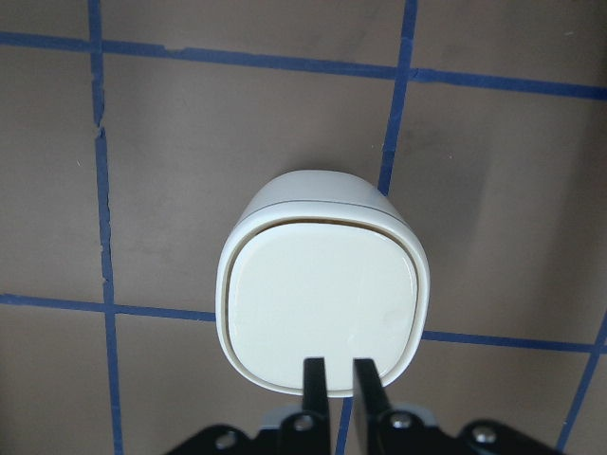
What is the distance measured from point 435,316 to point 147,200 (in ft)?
0.942

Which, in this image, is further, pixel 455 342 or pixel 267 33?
pixel 455 342

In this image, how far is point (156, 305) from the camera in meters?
0.420

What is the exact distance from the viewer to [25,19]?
0.337 m

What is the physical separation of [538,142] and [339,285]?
0.227m

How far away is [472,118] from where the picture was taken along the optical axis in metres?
0.358

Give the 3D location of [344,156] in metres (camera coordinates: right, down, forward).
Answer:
(0.030, -0.057, 0.370)

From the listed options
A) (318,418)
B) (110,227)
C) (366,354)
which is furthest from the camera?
(110,227)

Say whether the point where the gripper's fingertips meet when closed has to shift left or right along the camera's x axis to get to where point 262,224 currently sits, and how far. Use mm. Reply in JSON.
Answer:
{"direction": "left", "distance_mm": 38}

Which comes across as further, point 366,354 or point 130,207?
point 130,207

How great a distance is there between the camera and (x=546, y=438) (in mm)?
467

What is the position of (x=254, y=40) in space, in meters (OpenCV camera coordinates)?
(-0.042, -0.143, 0.340)

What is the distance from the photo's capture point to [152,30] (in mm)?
339

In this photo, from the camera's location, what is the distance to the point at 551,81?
0.348m

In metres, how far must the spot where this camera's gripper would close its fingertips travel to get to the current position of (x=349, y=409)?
0.327

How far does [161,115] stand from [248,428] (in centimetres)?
33.0

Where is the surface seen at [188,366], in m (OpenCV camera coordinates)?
(-0.122, 0.143, 0.441)

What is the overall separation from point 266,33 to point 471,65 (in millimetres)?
163

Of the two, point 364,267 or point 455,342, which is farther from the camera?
point 455,342

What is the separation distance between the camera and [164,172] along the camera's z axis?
14.82 inches

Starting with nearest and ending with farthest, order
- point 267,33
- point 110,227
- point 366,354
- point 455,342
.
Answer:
point 366,354 < point 267,33 < point 110,227 < point 455,342

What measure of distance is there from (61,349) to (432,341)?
14.54 inches

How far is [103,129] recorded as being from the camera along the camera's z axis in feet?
1.196

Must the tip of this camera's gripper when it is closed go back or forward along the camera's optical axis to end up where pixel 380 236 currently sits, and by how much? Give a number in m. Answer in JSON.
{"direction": "forward", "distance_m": 0.089}

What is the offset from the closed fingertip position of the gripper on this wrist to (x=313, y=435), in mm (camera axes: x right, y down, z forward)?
(-10, -8, -51)

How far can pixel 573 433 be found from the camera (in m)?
0.464

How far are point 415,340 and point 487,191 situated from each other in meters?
0.170
